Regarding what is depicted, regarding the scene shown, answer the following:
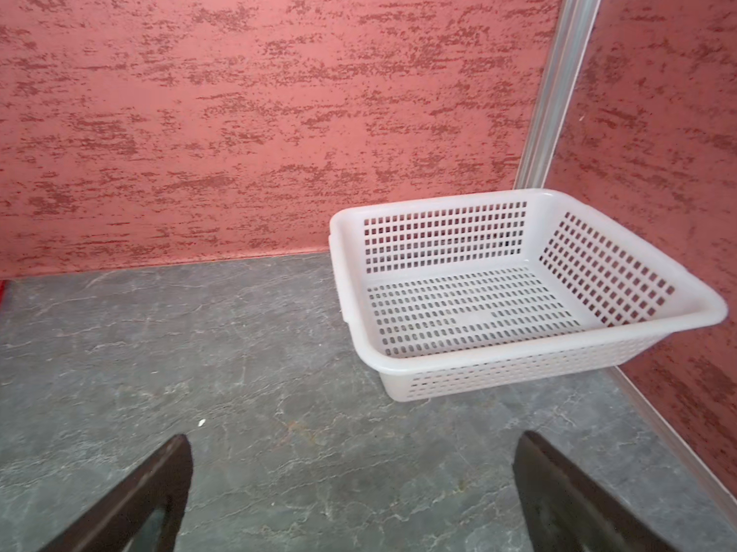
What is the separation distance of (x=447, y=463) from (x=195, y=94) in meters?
0.51

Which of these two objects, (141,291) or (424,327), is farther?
(141,291)

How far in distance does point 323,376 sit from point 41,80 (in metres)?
0.50

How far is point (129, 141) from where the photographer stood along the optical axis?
446mm

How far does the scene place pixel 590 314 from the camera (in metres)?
0.44

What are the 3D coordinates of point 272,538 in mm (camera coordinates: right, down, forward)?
(-77, 196, 265)

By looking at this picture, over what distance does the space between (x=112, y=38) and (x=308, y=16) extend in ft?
0.79

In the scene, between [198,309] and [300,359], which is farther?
[198,309]

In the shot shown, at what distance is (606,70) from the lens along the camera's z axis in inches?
17.03

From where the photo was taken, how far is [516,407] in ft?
1.18

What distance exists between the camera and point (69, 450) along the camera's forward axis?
30.9 centimetres

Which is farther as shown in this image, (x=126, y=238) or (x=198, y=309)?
(x=126, y=238)

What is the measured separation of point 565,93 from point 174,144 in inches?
22.53

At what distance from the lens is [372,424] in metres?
0.34

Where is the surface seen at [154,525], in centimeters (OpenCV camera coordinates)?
(-5.3, 5.7, 7.9)

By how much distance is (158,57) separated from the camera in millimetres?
396

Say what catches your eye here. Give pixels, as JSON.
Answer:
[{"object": "white basket", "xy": [494, 369]}]

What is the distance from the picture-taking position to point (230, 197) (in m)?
0.52
